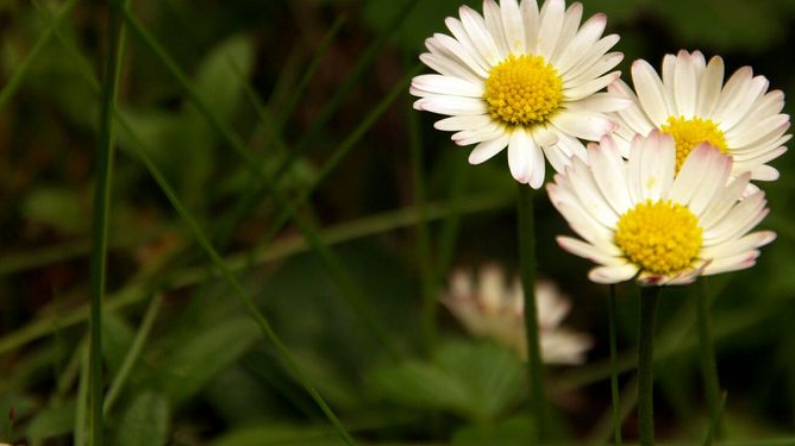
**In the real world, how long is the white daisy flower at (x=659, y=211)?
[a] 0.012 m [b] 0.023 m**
[b] 0.023 m

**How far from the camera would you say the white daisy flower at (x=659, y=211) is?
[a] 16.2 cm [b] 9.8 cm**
[a] 16.2 cm

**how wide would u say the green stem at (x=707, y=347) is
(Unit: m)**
0.002 m

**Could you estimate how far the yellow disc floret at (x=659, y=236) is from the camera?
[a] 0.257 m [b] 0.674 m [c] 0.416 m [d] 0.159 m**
[d] 0.159 m

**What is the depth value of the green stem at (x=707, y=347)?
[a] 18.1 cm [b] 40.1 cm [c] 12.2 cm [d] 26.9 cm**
[a] 18.1 cm

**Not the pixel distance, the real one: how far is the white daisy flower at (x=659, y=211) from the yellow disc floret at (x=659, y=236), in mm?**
4 mm

